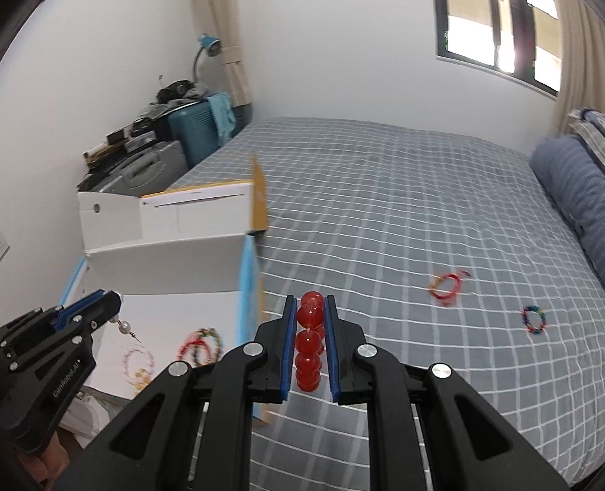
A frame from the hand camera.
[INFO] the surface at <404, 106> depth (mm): 939
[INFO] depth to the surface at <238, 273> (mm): 374
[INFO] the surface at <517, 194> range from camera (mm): 618
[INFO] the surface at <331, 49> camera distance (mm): 867
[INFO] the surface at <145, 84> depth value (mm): 776
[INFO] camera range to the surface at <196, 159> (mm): 955
